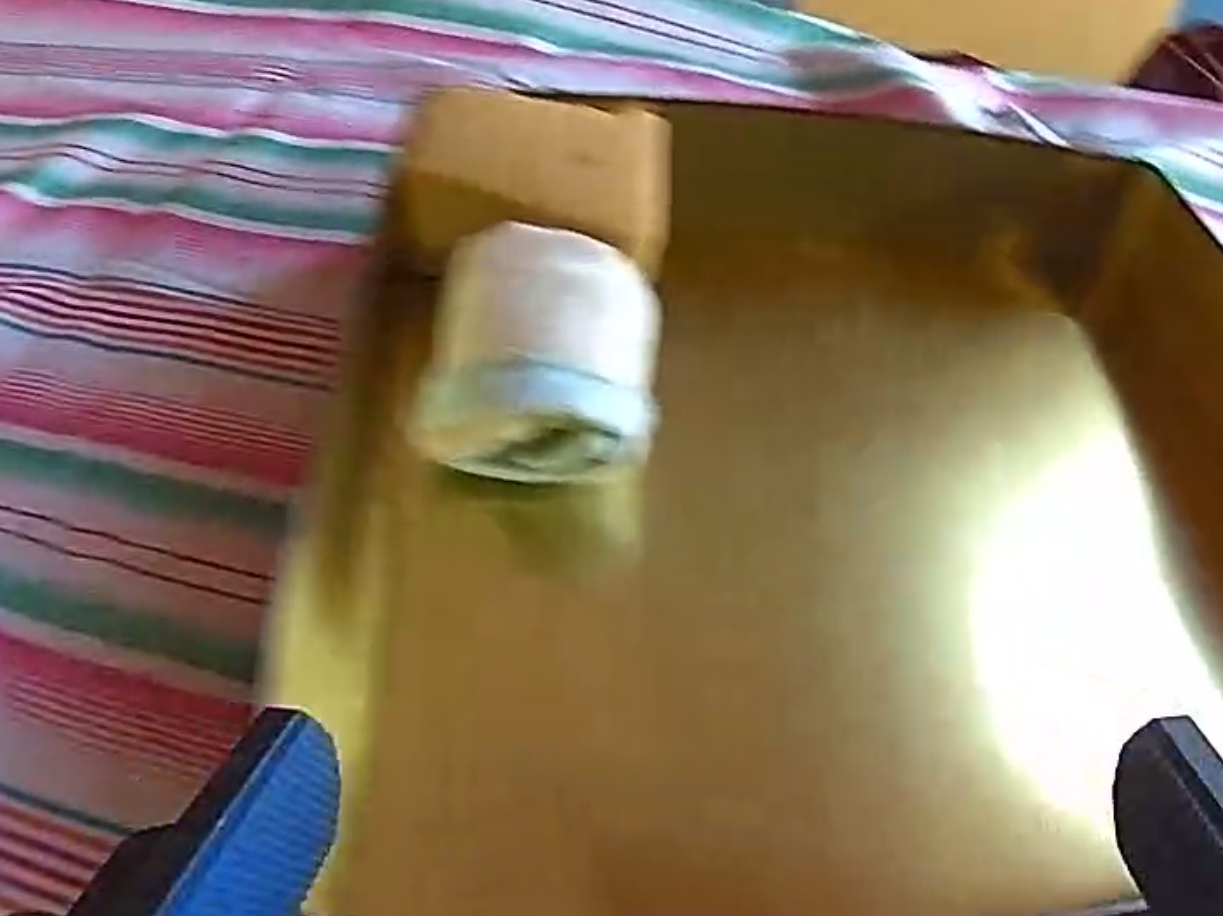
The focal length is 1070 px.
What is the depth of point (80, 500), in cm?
25.0
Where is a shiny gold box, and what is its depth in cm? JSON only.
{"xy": [994, 477], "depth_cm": 31.1}
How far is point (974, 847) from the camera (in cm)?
22.1
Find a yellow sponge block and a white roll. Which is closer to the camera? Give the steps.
Yellow sponge block: pixel (484, 157), depth ≈ 30.8 cm
White roll: pixel (552, 321), depth ≈ 27.0 cm
Depths: 27.0 < 30.8
Closer: white roll
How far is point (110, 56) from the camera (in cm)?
43.2
